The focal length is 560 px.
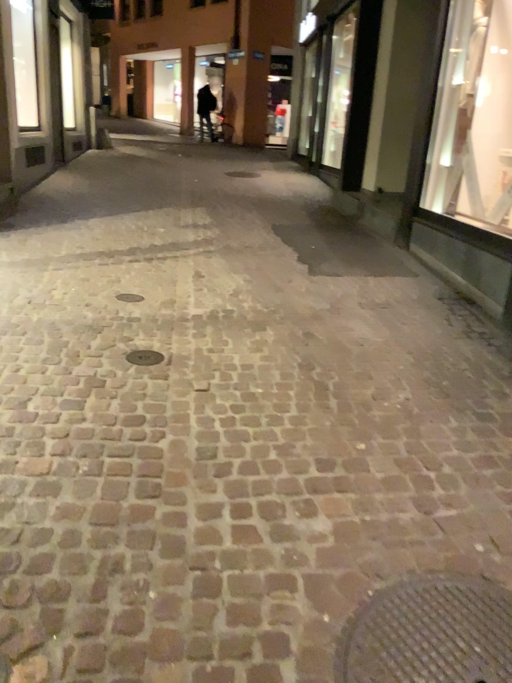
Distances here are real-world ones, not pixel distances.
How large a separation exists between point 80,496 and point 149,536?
31cm

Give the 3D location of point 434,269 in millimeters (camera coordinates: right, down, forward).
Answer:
(1525, -548, 4785)

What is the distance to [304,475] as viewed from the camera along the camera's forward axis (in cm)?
213

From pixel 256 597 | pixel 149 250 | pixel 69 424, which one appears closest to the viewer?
pixel 256 597

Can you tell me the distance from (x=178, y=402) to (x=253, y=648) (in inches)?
50.7

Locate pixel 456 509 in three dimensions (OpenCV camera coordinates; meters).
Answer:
(0.71, 0.62, 1.99)

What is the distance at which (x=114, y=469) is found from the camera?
2098 millimetres

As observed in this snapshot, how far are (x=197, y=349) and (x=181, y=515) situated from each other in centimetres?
134

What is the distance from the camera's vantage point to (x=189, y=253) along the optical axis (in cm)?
495

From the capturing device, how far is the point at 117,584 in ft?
5.31

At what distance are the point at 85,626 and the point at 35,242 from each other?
13.3 feet

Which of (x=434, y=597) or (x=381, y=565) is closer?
(x=434, y=597)

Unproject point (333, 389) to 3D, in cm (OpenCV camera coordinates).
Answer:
(39, 27, 278)

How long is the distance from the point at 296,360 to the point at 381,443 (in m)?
0.84

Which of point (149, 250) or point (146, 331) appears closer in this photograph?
point (146, 331)

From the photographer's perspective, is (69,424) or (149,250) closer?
(69,424)

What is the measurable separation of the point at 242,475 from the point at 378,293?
7.87 ft

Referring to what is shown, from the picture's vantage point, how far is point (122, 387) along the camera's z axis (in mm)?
2674

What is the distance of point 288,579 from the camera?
1679 mm

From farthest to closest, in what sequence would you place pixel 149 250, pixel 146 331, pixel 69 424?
1. pixel 149 250
2. pixel 146 331
3. pixel 69 424

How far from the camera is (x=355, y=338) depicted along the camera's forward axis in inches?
132

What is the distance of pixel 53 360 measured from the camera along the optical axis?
2842 mm

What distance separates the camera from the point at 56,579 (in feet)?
5.29
